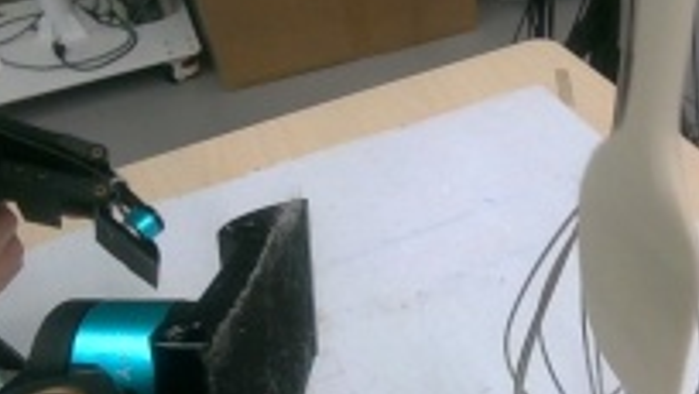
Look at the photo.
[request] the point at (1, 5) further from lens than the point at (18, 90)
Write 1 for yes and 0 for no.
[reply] 1
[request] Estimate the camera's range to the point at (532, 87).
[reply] 0.66 m.
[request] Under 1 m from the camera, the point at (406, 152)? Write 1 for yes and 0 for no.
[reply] 1
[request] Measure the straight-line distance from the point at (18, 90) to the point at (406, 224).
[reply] 1.74 m.
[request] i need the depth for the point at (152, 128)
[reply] 1.92 m.
